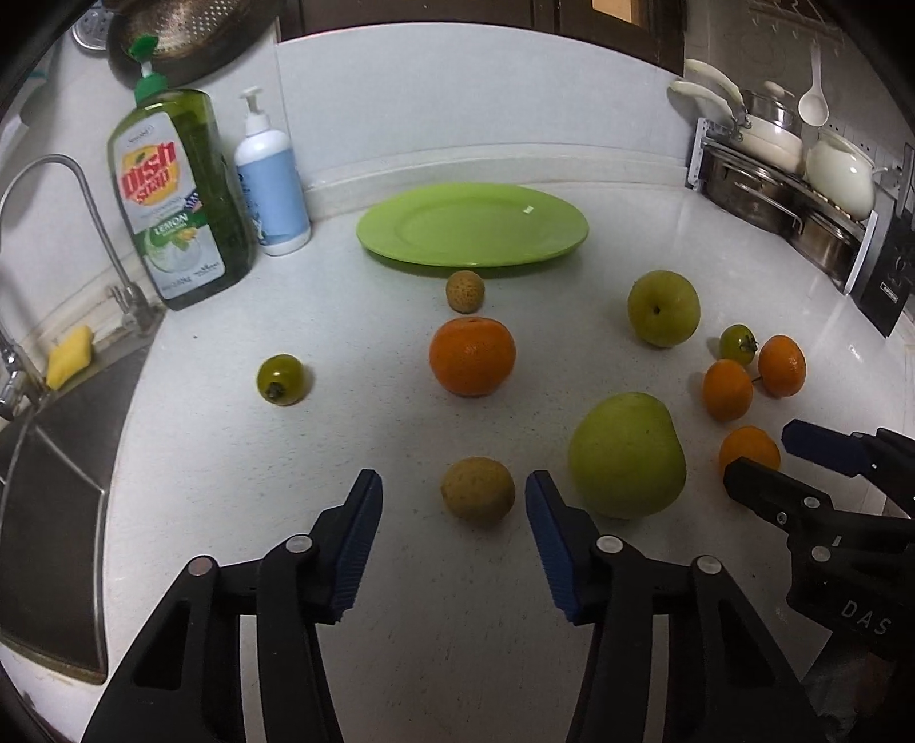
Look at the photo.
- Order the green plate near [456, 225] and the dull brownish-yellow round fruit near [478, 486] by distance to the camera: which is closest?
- The dull brownish-yellow round fruit.
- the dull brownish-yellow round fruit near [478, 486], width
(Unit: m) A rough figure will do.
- 0.03 m.
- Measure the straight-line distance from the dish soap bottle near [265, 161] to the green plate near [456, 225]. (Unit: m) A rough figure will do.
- 0.20 m.
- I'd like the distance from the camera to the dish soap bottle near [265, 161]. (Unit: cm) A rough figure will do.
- 24 cm.
